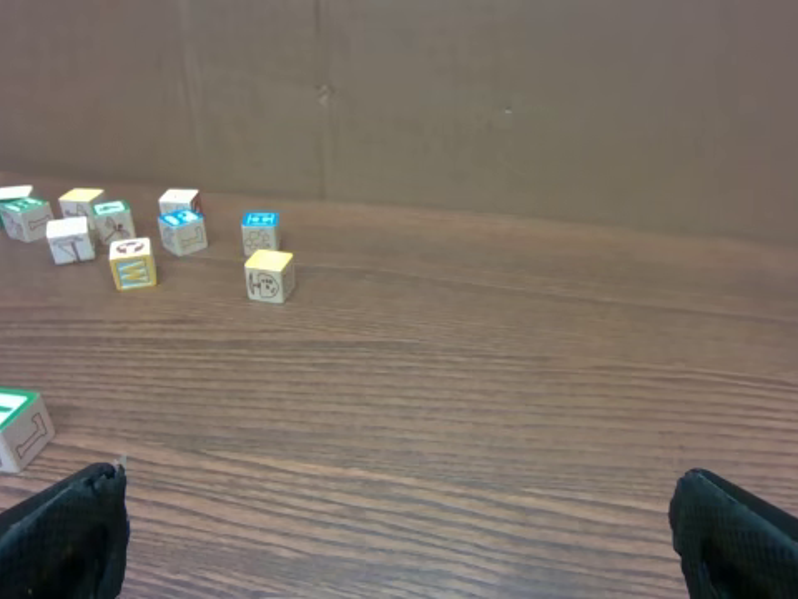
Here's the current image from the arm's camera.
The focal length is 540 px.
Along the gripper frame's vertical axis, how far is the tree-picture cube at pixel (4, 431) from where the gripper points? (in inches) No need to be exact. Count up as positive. -4
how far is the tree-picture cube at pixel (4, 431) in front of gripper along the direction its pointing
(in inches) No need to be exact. 6
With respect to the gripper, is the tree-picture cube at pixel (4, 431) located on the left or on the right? left
